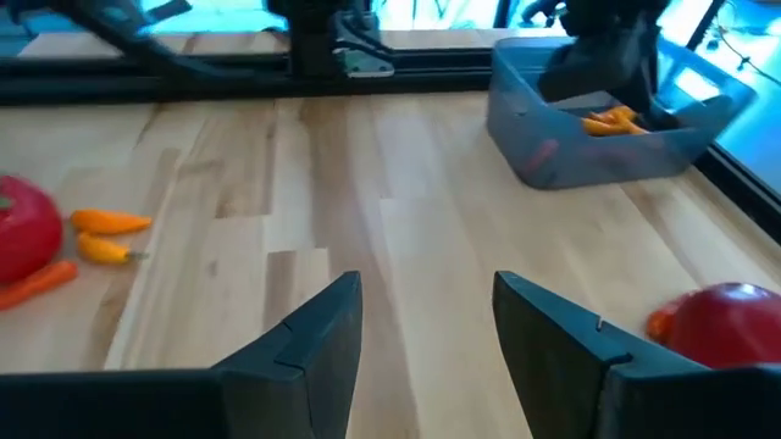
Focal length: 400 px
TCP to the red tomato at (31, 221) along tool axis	0.131 meters
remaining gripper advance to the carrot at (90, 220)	0.171 meters
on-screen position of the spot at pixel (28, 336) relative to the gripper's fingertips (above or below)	below
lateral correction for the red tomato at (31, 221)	left
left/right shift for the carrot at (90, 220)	left by 0.234 meters
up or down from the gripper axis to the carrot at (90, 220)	down
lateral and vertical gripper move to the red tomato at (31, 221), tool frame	left by 0.237 meters and down by 0.029 meters
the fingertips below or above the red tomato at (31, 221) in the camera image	below
